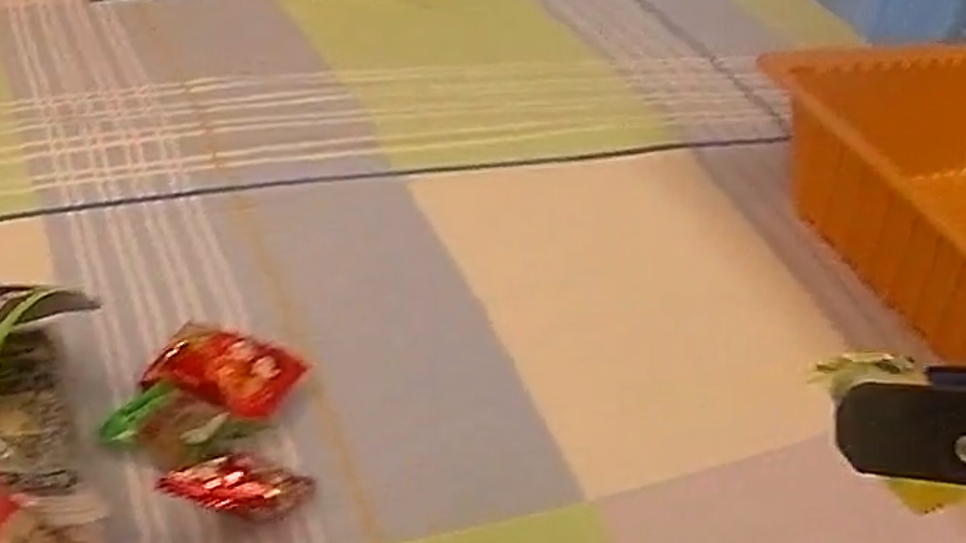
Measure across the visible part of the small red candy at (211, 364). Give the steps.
Actual size ~ 4.1 cm
Edges: (164, 348), (288, 392)
Apparent size = sqrt((288 - 164)**2 + (392 - 348)**2) = 132 px
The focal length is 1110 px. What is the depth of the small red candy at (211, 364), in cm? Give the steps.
Distance = focal length * actual size / apparent size = 1110 * 4.1 / 132 = 34.5 cm
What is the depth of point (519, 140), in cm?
48.0
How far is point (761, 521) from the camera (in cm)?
34.0
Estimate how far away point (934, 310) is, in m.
0.40
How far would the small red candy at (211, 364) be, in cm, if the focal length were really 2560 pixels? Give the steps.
Distance = focal length * actual size / apparent size = 2560 * 4.1 / 132 = 79.5 cm
